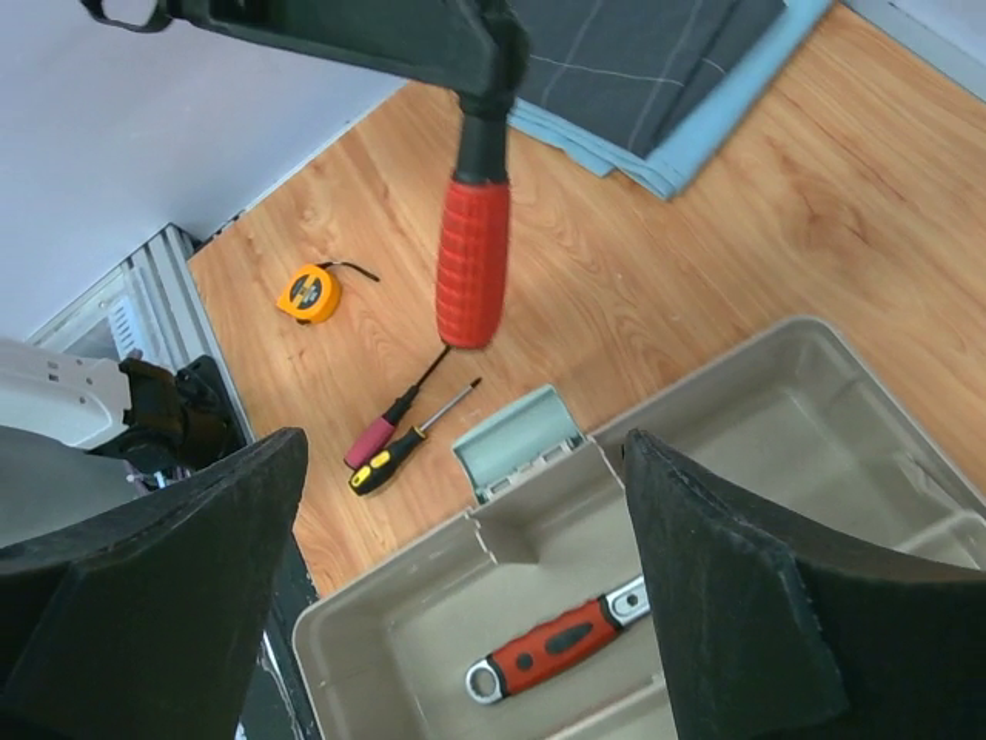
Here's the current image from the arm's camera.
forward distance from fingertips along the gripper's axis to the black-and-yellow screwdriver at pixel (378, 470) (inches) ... 7.8
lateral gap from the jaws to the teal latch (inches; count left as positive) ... -1.5
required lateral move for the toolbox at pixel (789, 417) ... right
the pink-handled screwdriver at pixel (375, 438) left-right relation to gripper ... left
